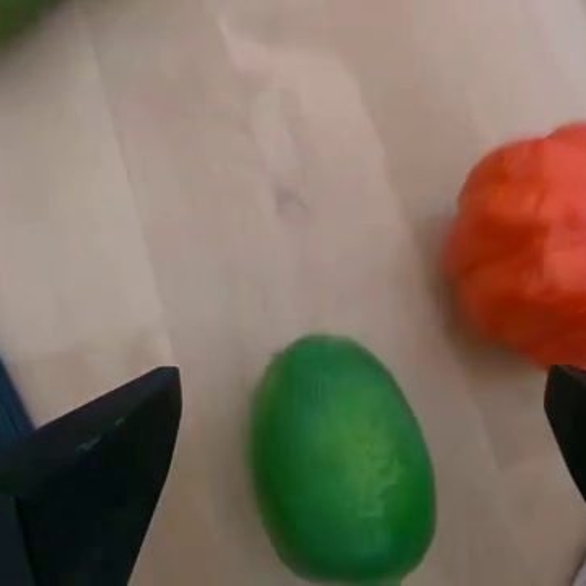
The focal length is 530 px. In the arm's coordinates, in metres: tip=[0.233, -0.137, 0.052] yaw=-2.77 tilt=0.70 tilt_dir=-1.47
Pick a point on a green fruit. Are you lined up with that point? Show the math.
Green fruit: at (339, 454)
Where the gripper would land if lowered vertically: (339, 395)
Gap right in the image ≈ -0.001 m
Gap up in the image ≈ -0.014 m
Image right, in the arm's axes = (cos(yaw), sin(yaw)) = (cos(-2.77), sin(-2.77)) = (-0.932, -0.363)
Image up, in the arm's axes = (-sin(yaw), cos(yaw)) = (0.363, -0.932)
Move = gap right · image right + gap up · image up = -0.001 · (-0.932, -0.363) + (-0.014) · (0.363, -0.932) = (-0.004, 0.013) m
Target = tip + move = (0.233, -0.137) + (-0.004, 0.013) = (0.229, -0.124) m
Length of the move = √((-0.004)² + 0.013²) = 0.014 m
Lined up (within 0.02 m)? 0.014 < 0.02, so yes
